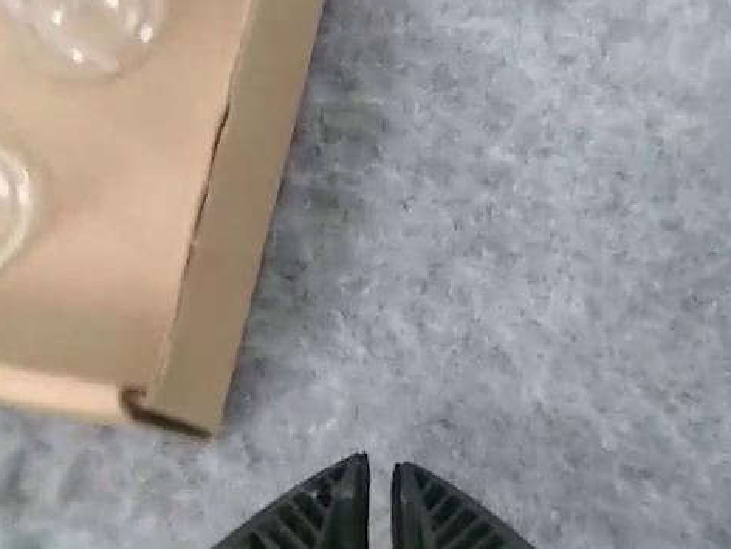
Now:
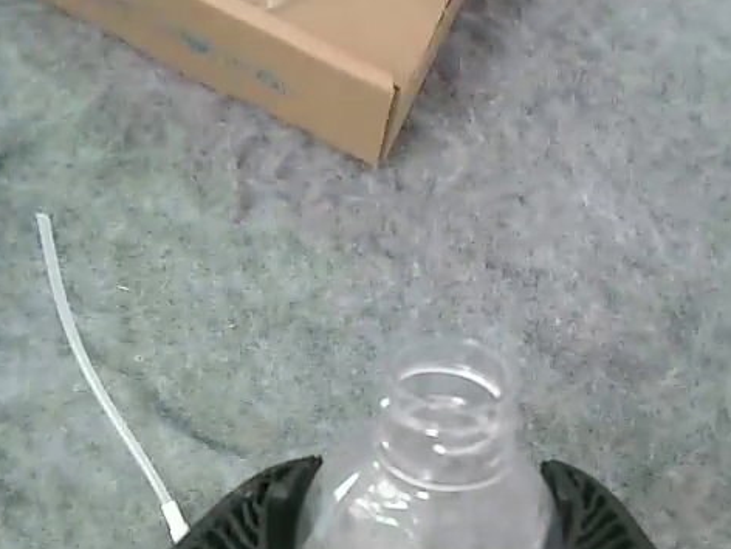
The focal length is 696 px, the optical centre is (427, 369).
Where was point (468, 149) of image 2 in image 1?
[346, 372]
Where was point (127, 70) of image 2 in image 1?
out of view
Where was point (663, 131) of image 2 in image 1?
[632, 259]
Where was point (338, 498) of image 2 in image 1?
out of view
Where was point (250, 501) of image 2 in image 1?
on the gripper
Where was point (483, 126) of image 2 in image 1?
[360, 330]
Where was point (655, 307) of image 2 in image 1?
[697, 537]
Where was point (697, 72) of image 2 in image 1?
[659, 157]
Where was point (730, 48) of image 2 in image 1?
[698, 109]
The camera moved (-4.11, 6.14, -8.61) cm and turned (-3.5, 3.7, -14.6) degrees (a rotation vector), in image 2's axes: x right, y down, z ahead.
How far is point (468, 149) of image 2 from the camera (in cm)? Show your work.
Match in image 1: (346, 372)
Lens distortion: small
Without the rotation = (346, 372) rotated by (3.5, -3.7, 14.6) degrees = (308, 303)
Parallax in x = 308 - 468 = -160 px
Pixels from centre = 308 - 427 = -119 px
Depth = (focal length · move right - pixels from centre · move ahead) / parallax = (696 · (-4.11) - (-119) · (-8.61)) / (-160) = (-2860.56 - 1024.59) / (-160) = -3885.15 / (-160) = 24.3 cm
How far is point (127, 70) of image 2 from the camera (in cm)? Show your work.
Match in image 1: out of view, so can't triangulate
Depth ≈ 23.4 cm
